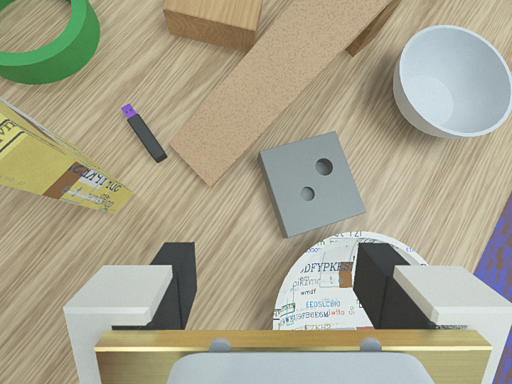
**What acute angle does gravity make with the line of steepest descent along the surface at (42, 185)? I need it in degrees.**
0 degrees.

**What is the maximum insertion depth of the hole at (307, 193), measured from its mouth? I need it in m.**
0.006 metres.

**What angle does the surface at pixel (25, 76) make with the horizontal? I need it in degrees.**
90 degrees.

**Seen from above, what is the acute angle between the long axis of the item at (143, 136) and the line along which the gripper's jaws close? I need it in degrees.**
54 degrees.

